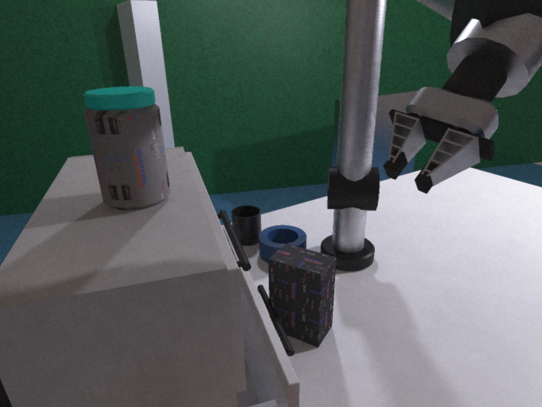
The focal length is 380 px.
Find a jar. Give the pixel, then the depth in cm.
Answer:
(127, 146), 38.6 cm

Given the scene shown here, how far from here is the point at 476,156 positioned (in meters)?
0.323

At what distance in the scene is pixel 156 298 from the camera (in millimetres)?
302

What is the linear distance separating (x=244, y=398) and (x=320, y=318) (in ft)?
0.558

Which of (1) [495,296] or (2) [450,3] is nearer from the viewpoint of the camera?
(2) [450,3]

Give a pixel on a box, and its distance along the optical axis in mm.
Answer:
(302,292), 622 mm

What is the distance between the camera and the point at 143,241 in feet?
1.163

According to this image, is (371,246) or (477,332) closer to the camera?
(477,332)

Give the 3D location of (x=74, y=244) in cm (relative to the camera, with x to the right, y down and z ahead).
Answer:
(-18.2, 3.9, 35.1)

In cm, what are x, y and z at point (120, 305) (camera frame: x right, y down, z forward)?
(-11.7, 7.9, 29.5)

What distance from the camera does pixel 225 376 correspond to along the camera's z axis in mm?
356

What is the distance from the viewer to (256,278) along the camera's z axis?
0.841 m

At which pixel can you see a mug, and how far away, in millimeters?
(246, 225), 948 millimeters

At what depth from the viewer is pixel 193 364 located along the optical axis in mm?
339

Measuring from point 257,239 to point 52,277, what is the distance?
69.0 cm

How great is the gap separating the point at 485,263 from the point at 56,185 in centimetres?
88.0

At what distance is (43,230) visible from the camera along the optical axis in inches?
14.92

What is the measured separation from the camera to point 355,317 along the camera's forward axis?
719 mm

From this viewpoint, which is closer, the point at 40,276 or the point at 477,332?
the point at 40,276

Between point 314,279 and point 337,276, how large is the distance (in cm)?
25.9
